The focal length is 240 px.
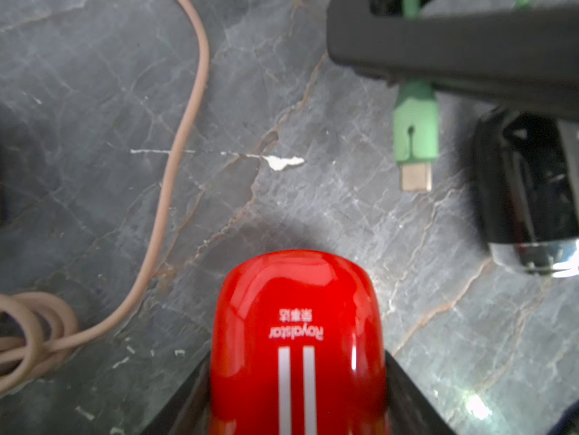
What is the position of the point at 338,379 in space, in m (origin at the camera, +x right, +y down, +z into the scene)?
(0.013, 0.041, 0.065)

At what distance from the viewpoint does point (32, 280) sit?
3.64 inches

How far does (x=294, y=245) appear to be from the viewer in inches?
4.05

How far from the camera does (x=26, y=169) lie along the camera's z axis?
0.093m

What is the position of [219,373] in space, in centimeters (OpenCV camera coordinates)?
(-2.0, 4.2, 7.0)

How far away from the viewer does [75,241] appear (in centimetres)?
9.4

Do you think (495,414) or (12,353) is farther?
(495,414)

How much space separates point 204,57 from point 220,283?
84 millimetres

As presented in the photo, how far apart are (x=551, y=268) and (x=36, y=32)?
0.208m

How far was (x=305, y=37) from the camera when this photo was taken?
10.4 centimetres

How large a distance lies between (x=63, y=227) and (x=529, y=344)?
0.212 m

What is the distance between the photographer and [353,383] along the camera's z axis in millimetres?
65

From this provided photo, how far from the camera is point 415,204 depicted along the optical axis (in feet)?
0.358

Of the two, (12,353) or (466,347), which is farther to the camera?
(466,347)

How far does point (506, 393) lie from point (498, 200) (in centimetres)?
9.1

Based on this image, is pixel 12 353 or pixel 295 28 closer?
pixel 12 353

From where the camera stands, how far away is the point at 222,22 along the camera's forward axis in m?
0.101
